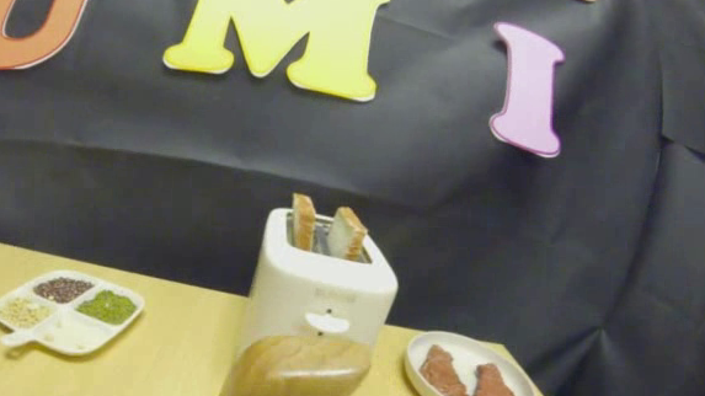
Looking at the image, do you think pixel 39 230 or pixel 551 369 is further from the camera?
pixel 551 369

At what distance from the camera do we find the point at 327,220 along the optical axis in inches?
19.21

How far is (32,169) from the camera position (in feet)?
1.68

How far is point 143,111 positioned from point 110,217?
209 mm

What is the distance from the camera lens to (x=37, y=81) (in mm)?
502

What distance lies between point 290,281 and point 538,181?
63.5 centimetres

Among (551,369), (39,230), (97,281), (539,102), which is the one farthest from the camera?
(551,369)

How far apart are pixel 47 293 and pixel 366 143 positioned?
1.770 ft

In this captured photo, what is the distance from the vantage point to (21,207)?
0.51 meters

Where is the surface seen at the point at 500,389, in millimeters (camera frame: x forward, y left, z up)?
(444, -215, -261)

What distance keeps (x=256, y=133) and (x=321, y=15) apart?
282 millimetres

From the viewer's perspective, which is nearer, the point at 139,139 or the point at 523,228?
the point at 139,139

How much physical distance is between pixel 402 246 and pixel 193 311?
1.254ft

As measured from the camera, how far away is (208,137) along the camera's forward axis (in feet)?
1.97

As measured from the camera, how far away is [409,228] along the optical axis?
0.69 meters

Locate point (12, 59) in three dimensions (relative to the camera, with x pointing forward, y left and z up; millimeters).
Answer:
(475, 550, 336)

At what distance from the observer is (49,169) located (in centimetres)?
52.3

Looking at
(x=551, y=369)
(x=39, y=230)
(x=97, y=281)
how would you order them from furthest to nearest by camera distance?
(x=551, y=369) > (x=39, y=230) > (x=97, y=281)

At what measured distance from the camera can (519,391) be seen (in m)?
0.45

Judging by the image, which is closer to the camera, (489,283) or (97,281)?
(97,281)

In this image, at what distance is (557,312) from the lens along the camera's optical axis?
79.7cm

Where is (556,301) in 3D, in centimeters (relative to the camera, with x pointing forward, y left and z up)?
(79.2, -48.3, -22.4)

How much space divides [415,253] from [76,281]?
0.55 m
